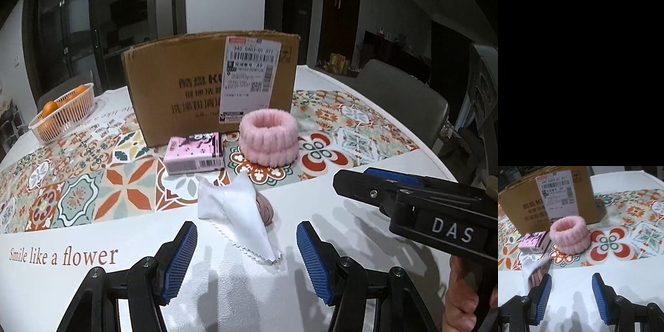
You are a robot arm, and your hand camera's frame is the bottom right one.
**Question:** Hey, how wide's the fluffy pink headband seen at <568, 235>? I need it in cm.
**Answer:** 6.9

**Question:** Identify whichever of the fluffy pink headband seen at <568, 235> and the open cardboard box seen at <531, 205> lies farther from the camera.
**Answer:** open cardboard box

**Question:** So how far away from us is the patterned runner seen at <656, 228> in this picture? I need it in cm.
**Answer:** 21.4

